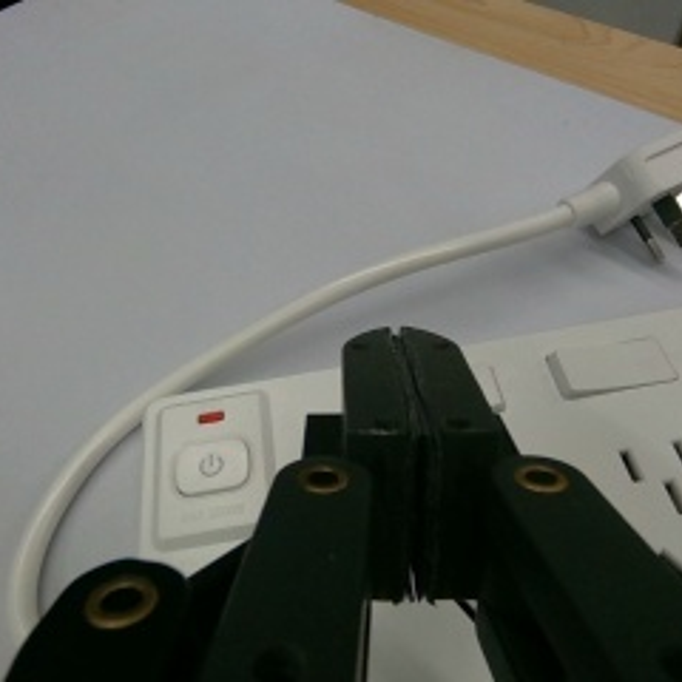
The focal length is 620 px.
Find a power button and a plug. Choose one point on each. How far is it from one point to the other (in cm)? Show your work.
Power button: pixel (211, 461), depth ≈ 14.8 cm
Plug: pixel (655, 177), depth ≈ 18.8 cm
Offset in the image plane ≈ 15.0 cm
Depth offset = 18.8 − 14.8 = 4.0 cm
Distance = √(offset in the image plane² + depth offset²) = √(15.0² + 4.0²) = 15.5 cm
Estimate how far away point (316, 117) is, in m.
0.28
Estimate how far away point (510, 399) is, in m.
0.15
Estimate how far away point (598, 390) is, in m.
0.15
